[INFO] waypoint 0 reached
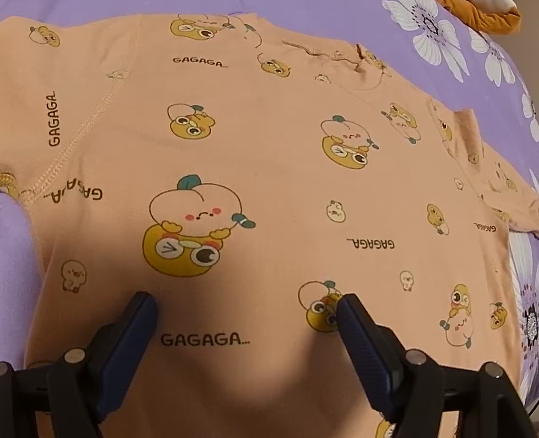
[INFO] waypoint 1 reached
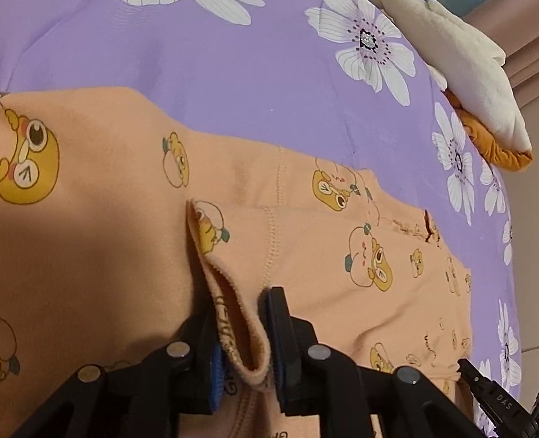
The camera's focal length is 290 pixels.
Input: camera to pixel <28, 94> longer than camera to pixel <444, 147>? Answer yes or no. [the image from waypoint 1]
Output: no
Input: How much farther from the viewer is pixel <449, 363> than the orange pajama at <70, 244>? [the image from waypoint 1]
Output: ~14.4 centimetres
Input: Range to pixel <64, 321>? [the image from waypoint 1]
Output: ~6.8 centimetres
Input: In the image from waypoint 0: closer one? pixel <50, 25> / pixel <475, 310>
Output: pixel <50, 25>
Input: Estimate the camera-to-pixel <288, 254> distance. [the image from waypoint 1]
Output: ~13.5 centimetres
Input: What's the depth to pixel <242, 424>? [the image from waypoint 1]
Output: ~8.7 centimetres
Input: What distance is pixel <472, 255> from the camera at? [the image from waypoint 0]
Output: ~19.2 centimetres
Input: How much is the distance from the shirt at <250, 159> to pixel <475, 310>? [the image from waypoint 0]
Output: ~19.1 centimetres
